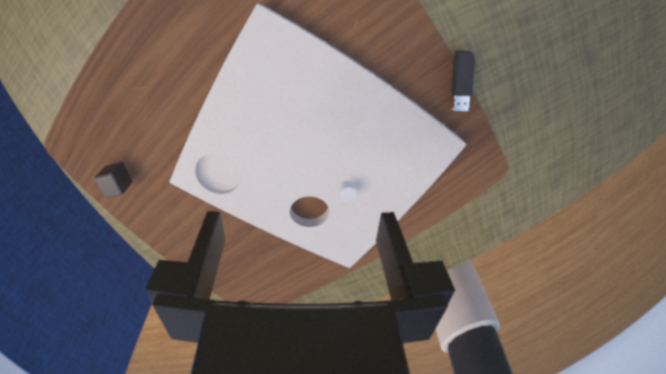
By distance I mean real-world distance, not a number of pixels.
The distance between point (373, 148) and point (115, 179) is 20.5 centimeters.
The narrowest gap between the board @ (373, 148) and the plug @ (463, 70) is 1.3 centimeters.
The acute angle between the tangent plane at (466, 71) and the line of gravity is 90 degrees.
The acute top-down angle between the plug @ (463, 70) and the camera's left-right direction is 88 degrees.
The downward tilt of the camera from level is 56 degrees.
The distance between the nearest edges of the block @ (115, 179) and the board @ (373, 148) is 4.4 centimeters.
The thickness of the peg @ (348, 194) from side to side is 1.2 centimeters.
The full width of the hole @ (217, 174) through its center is 3.7 centimeters.
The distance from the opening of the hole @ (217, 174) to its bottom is 0.6 centimeters.
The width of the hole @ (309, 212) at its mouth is 3.2 centimeters.
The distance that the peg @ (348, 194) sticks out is 0.9 centimeters.
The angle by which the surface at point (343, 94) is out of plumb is 90 degrees.
